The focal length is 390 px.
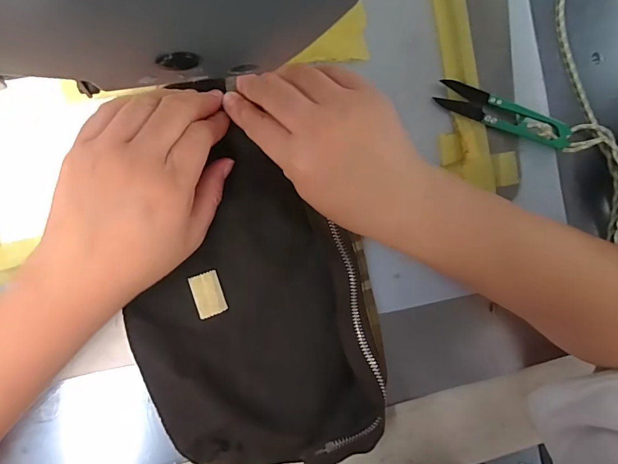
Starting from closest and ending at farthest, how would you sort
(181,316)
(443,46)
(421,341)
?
(181,316) → (443,46) → (421,341)

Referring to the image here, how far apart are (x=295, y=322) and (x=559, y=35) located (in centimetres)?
29.7

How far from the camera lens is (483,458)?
0.305 metres

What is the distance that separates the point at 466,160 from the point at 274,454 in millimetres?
246

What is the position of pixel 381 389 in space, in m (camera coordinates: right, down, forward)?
(0.049, 0.107, 0.265)

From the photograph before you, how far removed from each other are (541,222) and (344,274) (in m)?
0.133

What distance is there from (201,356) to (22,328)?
0.099 metres

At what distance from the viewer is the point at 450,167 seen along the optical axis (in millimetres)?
292

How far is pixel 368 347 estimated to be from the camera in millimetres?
273

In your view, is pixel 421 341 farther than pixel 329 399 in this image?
Yes

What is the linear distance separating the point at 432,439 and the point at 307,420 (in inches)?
4.41

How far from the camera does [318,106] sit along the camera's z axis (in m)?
0.211

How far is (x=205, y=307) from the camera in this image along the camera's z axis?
0.256 m

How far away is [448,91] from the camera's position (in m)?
0.292

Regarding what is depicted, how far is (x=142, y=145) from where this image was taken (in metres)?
0.204

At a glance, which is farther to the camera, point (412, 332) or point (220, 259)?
point (412, 332)

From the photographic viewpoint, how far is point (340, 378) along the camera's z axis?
0.865 feet

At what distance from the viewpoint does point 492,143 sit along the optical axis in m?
0.296

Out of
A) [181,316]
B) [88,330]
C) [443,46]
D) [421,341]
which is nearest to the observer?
[88,330]

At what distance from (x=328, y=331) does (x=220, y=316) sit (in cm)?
7.3

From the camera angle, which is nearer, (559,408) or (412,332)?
(559,408)

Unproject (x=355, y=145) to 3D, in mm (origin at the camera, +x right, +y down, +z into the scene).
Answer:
(25, -45, 210)

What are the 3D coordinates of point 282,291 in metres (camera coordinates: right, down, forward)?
(-0.018, 0.041, 0.265)
